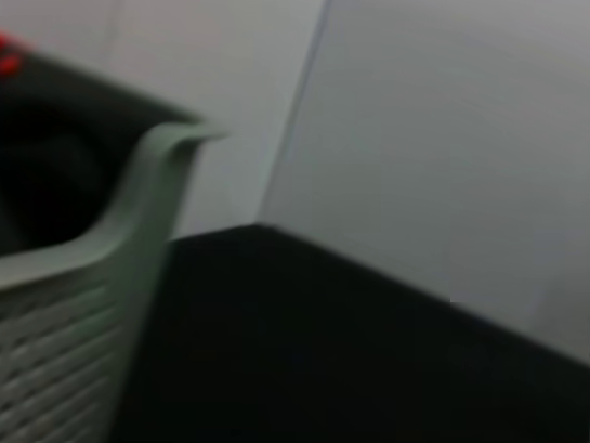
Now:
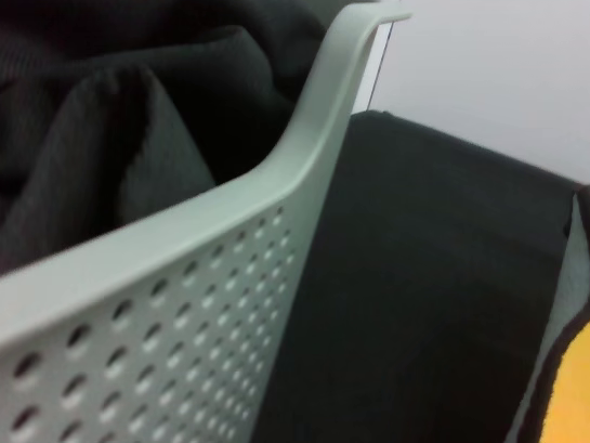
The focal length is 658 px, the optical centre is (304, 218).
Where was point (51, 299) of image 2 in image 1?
out of view
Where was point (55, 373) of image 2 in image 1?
out of view
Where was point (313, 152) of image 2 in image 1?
[132, 225]
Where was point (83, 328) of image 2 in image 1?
out of view
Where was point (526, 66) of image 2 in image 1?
[397, 191]
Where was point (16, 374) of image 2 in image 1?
on the gripper
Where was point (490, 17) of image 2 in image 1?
[367, 147]
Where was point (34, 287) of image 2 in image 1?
out of view
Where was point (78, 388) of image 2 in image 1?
out of view
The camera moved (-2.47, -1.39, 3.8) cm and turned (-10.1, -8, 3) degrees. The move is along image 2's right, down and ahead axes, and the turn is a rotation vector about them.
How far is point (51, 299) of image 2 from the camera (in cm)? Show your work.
Same point in image 1: out of view, so can't triangulate
Depth by eye ~ 8.8 cm
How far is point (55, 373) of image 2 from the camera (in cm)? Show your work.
Same point in image 1: out of view, so can't triangulate
Depth by eye ~ 10.6 cm
